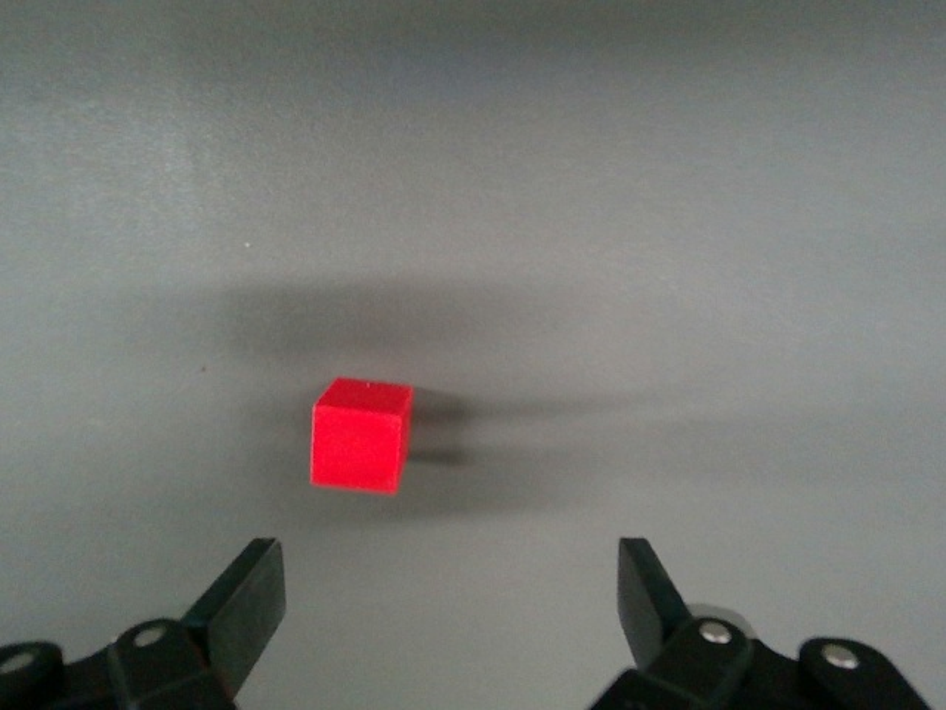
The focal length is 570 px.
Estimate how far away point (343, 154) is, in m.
0.227
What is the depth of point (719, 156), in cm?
22.5
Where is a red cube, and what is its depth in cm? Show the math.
Location: (359, 417)
Edge pixels: (354, 488), (366, 381)
Span in the image = sqrt((366 - 354)^2 + (488 - 381)^2) = 108 px
Actual span: about 4.5 cm
Depth = focal length * actual span / span in the image = 570 * 4.5 / 108 = 23.8 cm
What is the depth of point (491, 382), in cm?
25.3
